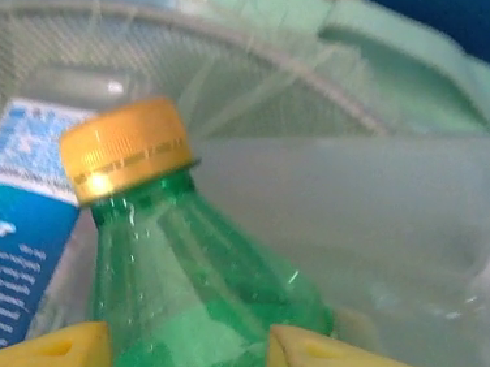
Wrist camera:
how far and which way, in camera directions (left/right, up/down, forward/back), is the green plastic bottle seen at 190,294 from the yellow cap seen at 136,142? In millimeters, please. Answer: 12 right, 31 down and 7 back
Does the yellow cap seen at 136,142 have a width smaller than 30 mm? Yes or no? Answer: yes
